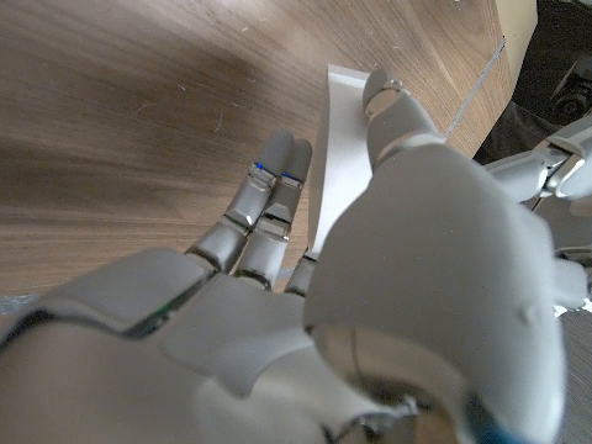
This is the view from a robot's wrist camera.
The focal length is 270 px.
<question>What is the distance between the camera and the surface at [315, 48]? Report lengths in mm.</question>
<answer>269</answer>
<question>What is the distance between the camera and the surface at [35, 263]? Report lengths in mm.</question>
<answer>224</answer>
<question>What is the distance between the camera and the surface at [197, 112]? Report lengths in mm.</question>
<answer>236</answer>
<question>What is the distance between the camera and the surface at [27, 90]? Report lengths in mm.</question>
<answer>175</answer>
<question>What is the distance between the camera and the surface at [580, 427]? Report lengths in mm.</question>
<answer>1463</answer>
